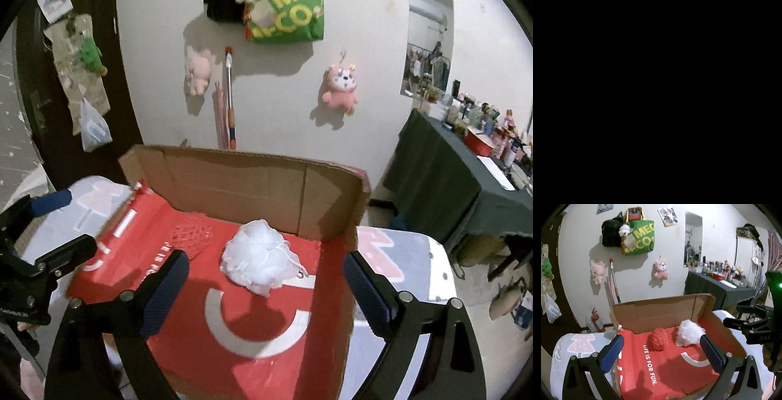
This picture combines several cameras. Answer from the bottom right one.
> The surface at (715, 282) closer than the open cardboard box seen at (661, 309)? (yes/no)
no
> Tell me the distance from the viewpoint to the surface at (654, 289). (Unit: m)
1.221
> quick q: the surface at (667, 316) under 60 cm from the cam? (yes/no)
yes
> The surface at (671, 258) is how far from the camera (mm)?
1038
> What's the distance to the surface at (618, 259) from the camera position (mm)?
856
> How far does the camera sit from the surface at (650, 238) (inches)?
27.0
